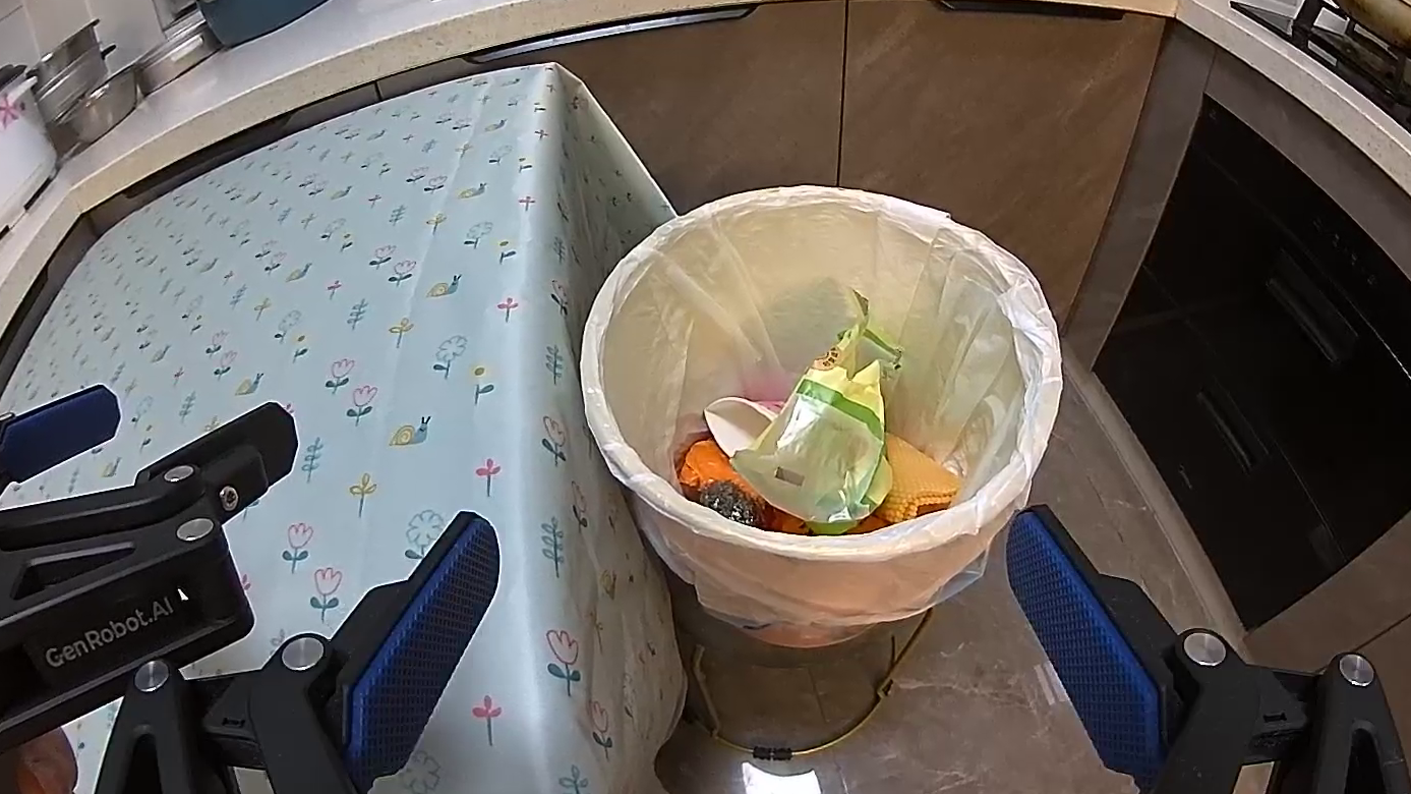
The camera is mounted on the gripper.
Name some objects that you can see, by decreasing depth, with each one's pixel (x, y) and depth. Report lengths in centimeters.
1. white trash can: [736, 294]; 43.0 cm
2. green plastic wrapper: [822, 461]; 33.2 cm

